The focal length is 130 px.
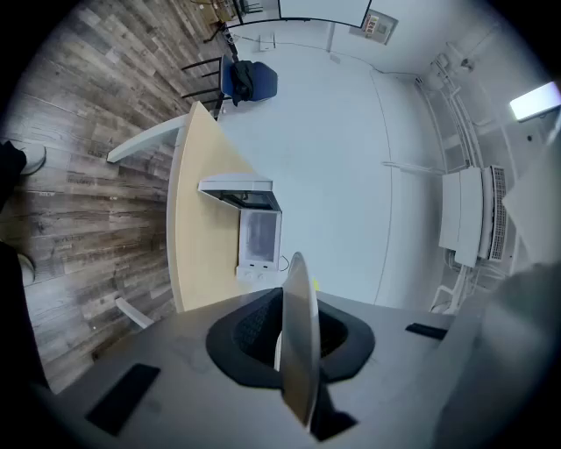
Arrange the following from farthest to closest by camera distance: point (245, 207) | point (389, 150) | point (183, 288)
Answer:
point (389, 150), point (245, 207), point (183, 288)

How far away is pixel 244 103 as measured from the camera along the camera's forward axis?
116.7 cm

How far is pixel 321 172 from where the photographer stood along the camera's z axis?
1.165m

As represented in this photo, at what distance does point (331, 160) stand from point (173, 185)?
1255 millimetres

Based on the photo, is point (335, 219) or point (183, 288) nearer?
point (183, 288)

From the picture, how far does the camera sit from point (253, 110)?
116.7 cm

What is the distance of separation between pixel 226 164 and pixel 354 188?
1.133 m

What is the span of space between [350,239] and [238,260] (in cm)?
101.3

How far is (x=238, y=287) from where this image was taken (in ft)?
2.421

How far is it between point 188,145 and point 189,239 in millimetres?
281

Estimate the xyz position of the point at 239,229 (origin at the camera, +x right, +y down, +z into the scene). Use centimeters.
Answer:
(-23.5, 3.2, 71.5)

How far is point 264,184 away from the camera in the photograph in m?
0.343

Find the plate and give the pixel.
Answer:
(297, 333)

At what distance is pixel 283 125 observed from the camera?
3.810ft

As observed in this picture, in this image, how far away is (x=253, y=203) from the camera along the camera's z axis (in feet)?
1.944

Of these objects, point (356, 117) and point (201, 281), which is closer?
point (201, 281)

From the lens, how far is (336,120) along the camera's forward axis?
112.0 centimetres

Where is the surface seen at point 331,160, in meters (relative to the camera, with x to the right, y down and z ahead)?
(0.475, -0.610, 1.152)
